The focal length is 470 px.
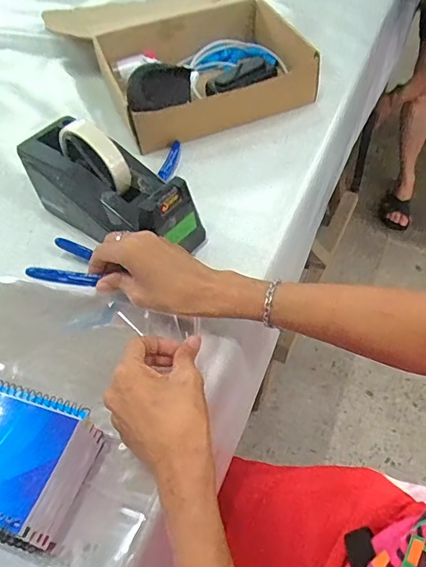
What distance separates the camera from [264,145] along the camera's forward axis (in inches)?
24.95

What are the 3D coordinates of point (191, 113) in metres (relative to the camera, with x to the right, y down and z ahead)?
(-0.026, -0.213, 0.599)

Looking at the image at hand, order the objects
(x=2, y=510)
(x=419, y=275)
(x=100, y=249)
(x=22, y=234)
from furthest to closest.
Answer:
(x=419, y=275) → (x=22, y=234) → (x=100, y=249) → (x=2, y=510)

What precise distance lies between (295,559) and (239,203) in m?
0.40

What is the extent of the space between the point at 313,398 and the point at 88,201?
0.92m

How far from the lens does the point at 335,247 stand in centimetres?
142.6

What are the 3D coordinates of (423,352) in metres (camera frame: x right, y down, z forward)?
(0.168, 0.055, 0.369)

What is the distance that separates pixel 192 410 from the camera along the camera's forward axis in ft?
1.12

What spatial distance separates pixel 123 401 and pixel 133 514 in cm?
9.1

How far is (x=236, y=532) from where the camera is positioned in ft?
1.75

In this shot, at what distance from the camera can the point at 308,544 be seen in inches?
19.10

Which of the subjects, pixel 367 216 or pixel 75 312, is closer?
pixel 75 312

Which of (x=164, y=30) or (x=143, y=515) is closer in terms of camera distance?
(x=143, y=515)

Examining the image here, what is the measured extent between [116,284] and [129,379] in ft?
0.43

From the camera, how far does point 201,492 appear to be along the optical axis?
303 mm

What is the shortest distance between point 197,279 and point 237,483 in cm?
29.6

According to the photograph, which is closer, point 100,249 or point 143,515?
point 143,515

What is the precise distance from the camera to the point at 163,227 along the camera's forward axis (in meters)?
0.47

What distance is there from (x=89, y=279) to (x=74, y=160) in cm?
12.7

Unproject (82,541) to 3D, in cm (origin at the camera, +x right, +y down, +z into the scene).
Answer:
(-9.8, 19.6, 36.1)

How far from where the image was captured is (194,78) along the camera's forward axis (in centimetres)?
67.5

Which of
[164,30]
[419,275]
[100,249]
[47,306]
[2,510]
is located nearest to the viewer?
[2,510]

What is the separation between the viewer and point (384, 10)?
84.8cm
